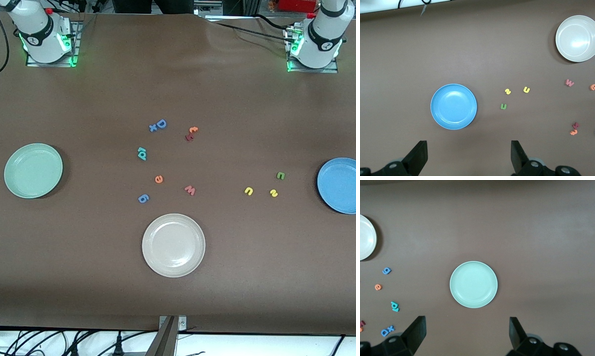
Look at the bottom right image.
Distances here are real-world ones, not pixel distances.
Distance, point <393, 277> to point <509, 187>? approximately 62 cm
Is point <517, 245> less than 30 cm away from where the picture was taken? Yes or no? no
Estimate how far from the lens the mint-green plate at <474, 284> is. approximately 61 cm
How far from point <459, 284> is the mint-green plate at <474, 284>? approximately 6 cm
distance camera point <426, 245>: approximately 61 cm
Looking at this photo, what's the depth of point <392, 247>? approximately 61 cm
